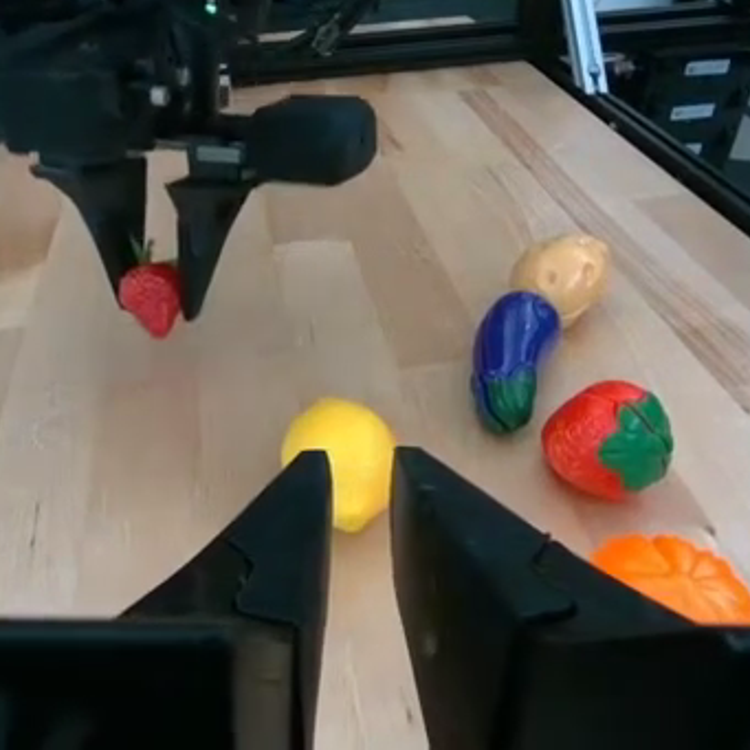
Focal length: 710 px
### If I poke the right side of the red strawberry near 150,300, as seen in the image, does it move closer to the lemon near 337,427?
No.

### If the lemon is dragged toward the red strawberry near 150,300, which side of the lemon trails, left or right?
Right.

